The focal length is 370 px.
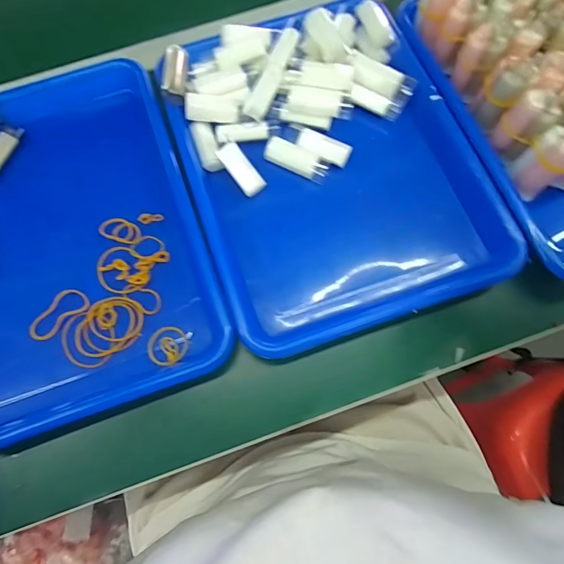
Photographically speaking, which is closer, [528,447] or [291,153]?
[291,153]

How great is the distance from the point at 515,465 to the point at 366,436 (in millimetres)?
342

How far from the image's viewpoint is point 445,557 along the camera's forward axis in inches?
9.05

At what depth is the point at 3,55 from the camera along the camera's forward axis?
1472mm

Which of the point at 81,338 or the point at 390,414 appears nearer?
the point at 81,338

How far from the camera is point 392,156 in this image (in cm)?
36.5

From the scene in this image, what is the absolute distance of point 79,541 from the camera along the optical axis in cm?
77.0

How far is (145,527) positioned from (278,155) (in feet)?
1.538

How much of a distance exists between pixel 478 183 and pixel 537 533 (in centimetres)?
26.4

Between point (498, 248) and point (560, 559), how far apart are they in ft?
0.707

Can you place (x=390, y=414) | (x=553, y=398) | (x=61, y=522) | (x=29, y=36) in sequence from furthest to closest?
(x=29, y=36) > (x=61, y=522) > (x=553, y=398) > (x=390, y=414)

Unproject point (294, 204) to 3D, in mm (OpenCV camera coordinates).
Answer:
(11, -74, 351)

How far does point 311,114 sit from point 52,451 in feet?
1.235

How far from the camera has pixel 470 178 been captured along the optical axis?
0.335 m

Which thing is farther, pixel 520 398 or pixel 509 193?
pixel 520 398

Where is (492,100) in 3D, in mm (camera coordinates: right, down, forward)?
(185, -161, 336)

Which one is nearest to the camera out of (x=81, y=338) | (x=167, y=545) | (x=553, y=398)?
(x=167, y=545)

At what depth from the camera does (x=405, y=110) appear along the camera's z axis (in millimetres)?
370

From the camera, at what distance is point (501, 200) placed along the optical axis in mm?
325

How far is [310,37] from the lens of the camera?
0.362m

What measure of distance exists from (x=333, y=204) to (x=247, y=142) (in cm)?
10.1

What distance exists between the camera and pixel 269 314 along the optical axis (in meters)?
0.322

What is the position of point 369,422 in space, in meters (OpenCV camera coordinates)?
(0.108, 0.174, 0.467)
